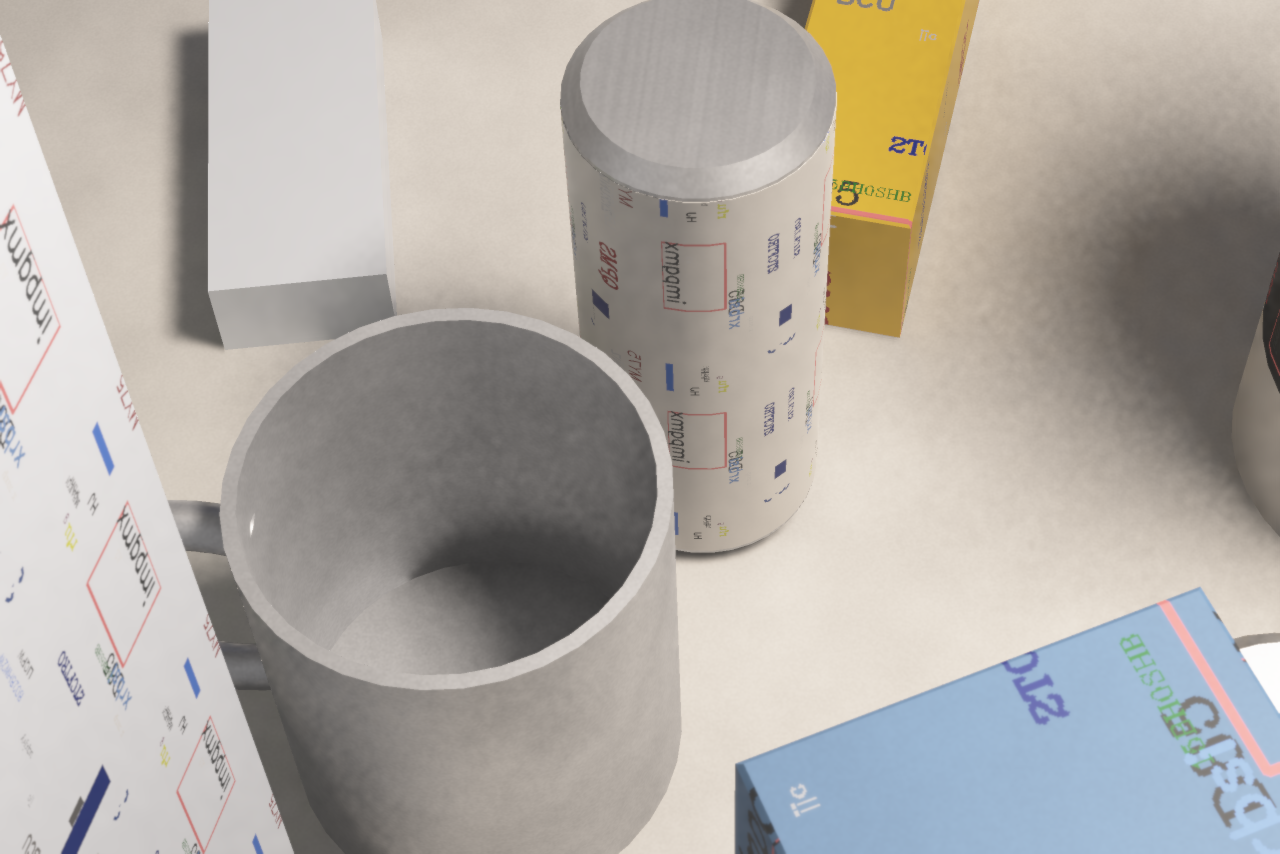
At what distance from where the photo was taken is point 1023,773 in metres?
0.283

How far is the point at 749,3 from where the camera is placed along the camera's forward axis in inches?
18.32

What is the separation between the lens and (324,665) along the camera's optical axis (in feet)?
1.406

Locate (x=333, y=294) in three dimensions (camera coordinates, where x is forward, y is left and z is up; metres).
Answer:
(0.575, 0.074, 0.032)

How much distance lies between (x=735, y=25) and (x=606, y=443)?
88 mm

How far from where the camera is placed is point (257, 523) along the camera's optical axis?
469mm

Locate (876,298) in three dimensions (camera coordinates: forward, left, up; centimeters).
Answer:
(57.3, -5.7, 3.1)

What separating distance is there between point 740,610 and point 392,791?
110 millimetres

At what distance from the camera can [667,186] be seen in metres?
0.443

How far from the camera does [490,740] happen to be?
1.454 feet

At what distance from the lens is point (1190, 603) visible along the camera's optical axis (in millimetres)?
295

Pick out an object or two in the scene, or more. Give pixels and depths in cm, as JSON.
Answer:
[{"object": "mug", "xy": [459, 563], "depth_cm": 54.7}]

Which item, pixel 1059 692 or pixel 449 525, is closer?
pixel 1059 692

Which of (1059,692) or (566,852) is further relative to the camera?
(566,852)

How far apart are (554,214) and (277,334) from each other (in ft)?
0.256

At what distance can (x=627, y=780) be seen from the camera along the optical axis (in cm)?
48.7

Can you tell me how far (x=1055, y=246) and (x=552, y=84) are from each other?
0.140 meters

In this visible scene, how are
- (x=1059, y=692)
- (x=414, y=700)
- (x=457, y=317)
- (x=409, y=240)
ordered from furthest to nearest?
(x=409, y=240), (x=457, y=317), (x=414, y=700), (x=1059, y=692)
